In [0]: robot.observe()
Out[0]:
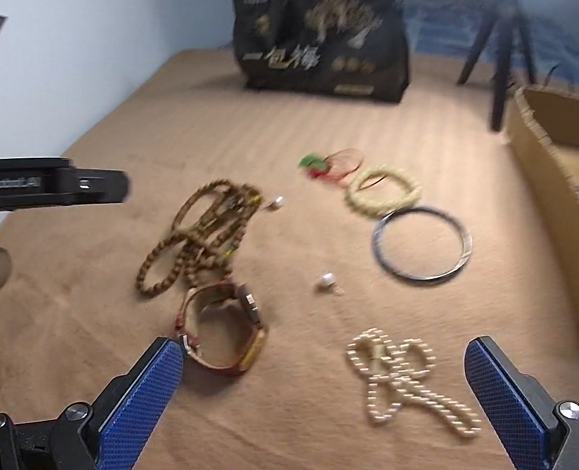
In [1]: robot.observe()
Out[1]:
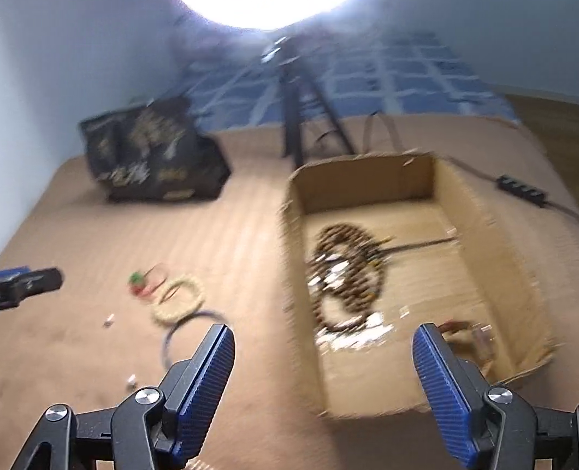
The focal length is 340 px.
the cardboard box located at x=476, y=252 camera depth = 27.4 cm
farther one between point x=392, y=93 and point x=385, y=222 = Point x=392, y=93
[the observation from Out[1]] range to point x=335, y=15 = 91.9 cm
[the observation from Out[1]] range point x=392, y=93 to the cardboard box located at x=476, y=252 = 51.7 cm
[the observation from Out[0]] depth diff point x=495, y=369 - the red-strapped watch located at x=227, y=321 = -13.5 cm
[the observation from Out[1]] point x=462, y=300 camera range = 26.3 cm
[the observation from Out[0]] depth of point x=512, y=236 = 21.4 cm
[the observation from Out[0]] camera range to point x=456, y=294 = 19.3 cm
